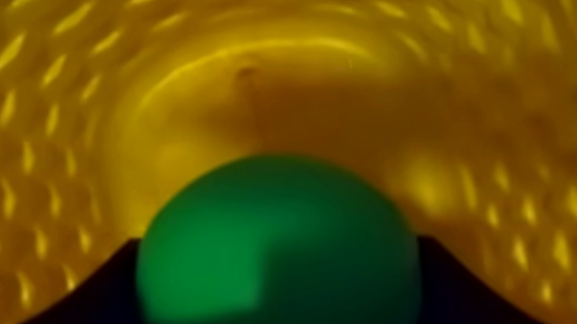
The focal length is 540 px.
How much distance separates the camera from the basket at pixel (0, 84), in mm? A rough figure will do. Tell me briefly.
Depth: 147 millimetres.
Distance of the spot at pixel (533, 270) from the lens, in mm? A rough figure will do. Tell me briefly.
154 millimetres from the camera.
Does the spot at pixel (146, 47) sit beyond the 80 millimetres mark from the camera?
Yes.
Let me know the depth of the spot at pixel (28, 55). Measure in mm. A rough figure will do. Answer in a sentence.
The camera is 152 millimetres from the spot at pixel (28, 55).
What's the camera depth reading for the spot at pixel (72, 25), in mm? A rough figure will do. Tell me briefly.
157 millimetres or so.
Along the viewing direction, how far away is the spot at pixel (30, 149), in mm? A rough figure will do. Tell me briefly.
Roughly 164 millimetres from the viewpoint.
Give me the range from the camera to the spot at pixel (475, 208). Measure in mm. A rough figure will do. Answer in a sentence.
I'd say 182 millimetres.
